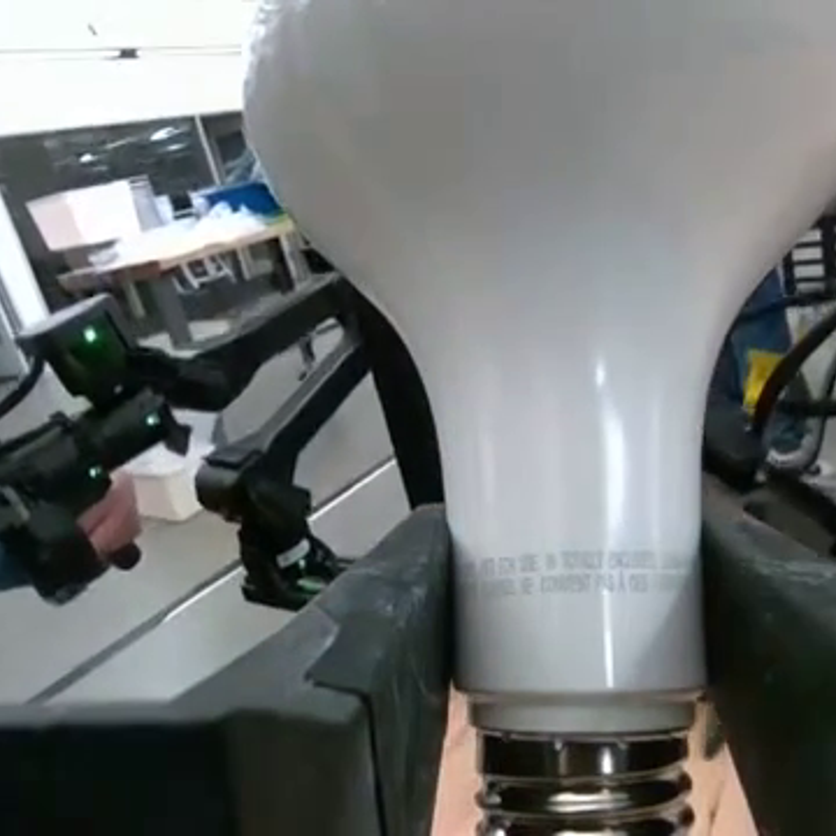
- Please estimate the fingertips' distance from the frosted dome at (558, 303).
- 3.8 cm.
